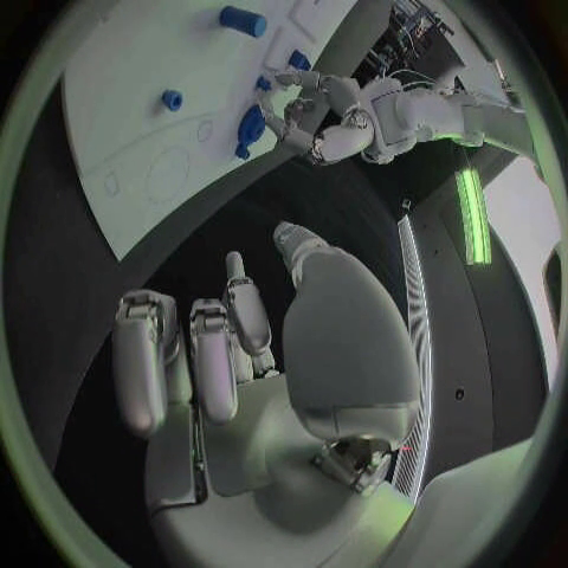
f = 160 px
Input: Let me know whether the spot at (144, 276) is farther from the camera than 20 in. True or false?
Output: false
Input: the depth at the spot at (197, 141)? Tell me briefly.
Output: Seen from the camera, the spot at (197, 141) lies at a depth of 5.7 in.
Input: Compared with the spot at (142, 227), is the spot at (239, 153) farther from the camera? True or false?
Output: true
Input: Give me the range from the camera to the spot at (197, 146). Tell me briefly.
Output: In this image, the depth of the spot at (197, 146) is roughly 6.0 in.
